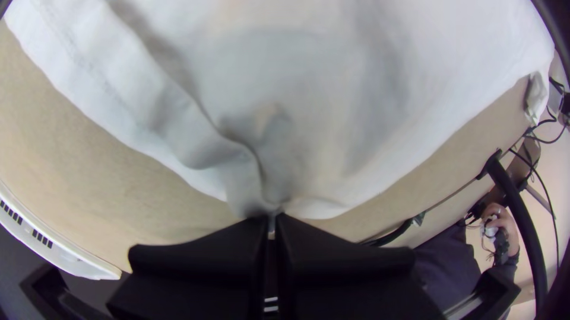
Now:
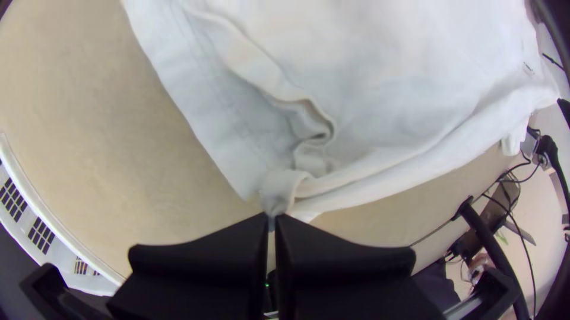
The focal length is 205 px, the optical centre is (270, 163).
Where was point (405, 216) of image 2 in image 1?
[417, 171]
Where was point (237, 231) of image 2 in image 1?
on the gripper
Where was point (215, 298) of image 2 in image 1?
on the gripper
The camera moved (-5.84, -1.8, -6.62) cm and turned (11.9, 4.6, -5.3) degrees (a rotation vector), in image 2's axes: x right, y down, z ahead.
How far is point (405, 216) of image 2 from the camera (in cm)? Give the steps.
In image 1: (417, 171)
Lens distortion: too large to triangulate
Depth by eye ≈ 21.0 cm
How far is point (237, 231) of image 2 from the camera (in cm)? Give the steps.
In image 1: it moves with the camera, so can't triangulate
Depth by eye ≈ 7.1 cm
